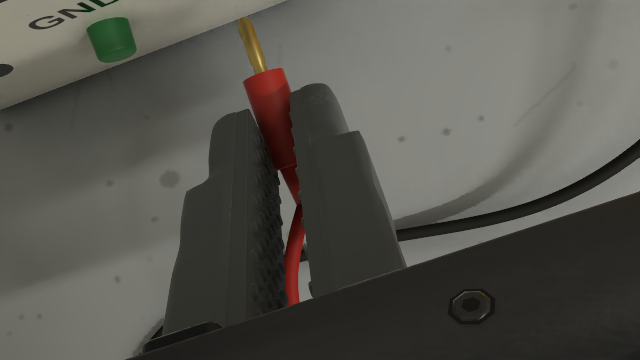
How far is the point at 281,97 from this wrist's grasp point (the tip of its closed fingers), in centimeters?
1.0

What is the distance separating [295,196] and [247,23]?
4.5 centimetres

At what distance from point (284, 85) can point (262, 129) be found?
0.49 inches

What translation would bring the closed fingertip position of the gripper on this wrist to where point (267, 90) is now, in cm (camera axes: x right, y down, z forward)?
(-0.3, -1.0, -0.6)

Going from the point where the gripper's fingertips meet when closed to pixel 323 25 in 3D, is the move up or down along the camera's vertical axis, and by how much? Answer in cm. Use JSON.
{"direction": "up", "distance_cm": 4.0}

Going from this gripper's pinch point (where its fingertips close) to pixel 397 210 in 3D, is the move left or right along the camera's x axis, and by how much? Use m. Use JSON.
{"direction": "right", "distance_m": 0.036}

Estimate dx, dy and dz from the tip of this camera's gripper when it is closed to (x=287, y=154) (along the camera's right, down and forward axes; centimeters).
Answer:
(0.1, 0.6, -0.6)

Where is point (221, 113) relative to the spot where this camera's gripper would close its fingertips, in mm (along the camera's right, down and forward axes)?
(-25, -11, 55)

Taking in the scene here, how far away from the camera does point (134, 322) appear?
0.22 metres

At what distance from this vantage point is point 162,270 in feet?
0.70

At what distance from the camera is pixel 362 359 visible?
0.199ft

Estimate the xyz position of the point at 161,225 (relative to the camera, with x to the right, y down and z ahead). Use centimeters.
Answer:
(-5.6, 1.6, 21.4)

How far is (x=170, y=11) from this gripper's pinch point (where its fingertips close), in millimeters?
54

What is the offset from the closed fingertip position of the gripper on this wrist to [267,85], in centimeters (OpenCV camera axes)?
(-0.3, -1.1, -0.6)

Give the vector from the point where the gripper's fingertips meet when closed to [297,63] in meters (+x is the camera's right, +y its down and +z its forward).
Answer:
(0.002, -0.028, 0.052)

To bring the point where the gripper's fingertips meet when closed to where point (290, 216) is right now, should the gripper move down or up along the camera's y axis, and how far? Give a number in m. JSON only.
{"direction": "down", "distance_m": 0.025}

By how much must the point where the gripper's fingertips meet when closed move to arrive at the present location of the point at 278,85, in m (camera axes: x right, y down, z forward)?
(-0.001, -0.011, -0.005)

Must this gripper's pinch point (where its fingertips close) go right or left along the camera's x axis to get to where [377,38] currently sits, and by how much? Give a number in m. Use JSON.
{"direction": "right", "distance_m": 0.029}

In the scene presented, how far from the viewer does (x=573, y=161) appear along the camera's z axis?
0.660ft
